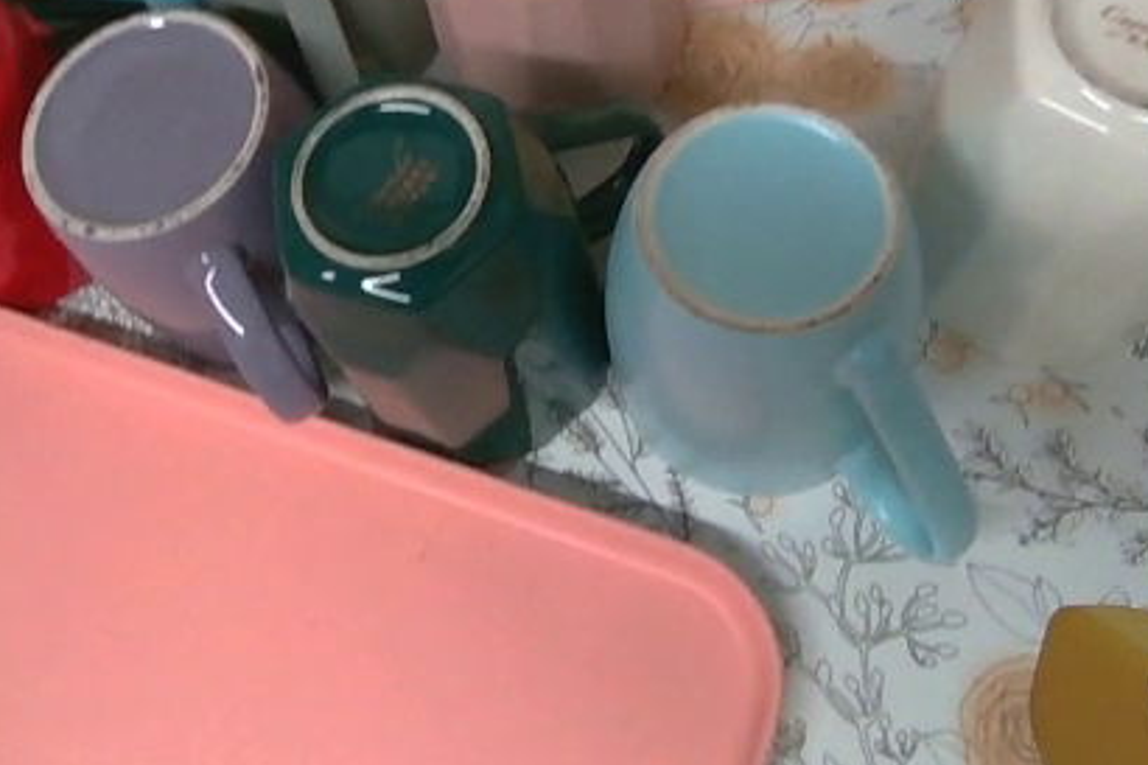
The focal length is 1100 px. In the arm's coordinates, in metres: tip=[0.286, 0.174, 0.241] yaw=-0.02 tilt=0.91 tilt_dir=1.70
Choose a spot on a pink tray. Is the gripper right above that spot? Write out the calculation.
Pink tray: at (222, 617)
Going straight down, the gripper lands at: (652, 743)
Error right in the picture ≈ -0.124 m
Error up in the picture ≈ 0.038 m
Picture right, in the arm's axes = (cos(yaw), sin(yaw)) = (cos(-0.02), sin(-0.02)) = (1.000, -0.020)
Picture up, in the arm's axes = (-sin(yaw), cos(yaw)) = (0.020, 1.000)
Move = error right * picture right + error up * picture up = -0.124 * (1.000, -0.020) + 0.038 * (0.020, 1.000) = (-0.123, 0.040) m
Target = tip + move = (0.286, 0.174) + (-0.123, 0.040) = (0.163, 0.214) m
Length of the move = sqrt((-0.123)^2 + 0.040^2) = 0.129 m
Lined up (within 0.02 m)? 0.129 >= 0.02, so no
